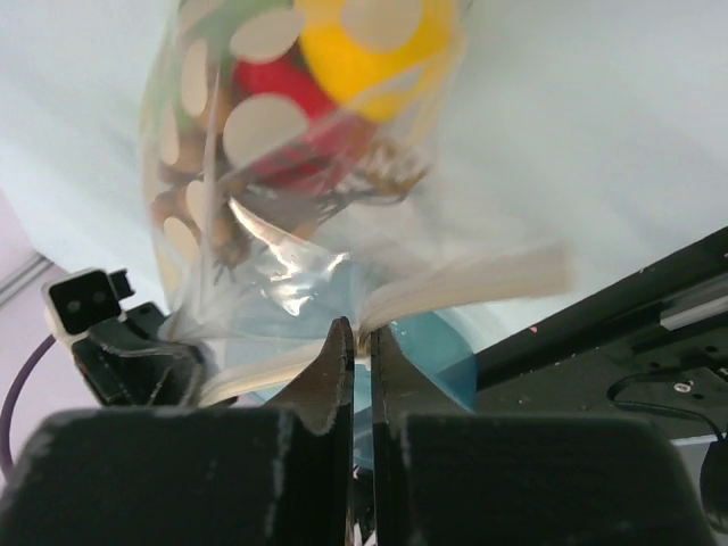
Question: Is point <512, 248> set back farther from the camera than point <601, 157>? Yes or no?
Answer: yes

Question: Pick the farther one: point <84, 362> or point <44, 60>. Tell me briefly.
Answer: Looks like point <44, 60>.

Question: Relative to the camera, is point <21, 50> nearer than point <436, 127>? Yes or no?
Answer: no

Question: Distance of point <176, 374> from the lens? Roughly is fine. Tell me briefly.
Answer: 28 centimetres.

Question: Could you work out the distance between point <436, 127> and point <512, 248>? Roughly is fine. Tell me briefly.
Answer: Somewhere around 10 centimetres.

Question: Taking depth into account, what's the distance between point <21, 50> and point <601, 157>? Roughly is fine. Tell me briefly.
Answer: About 52 centimetres.

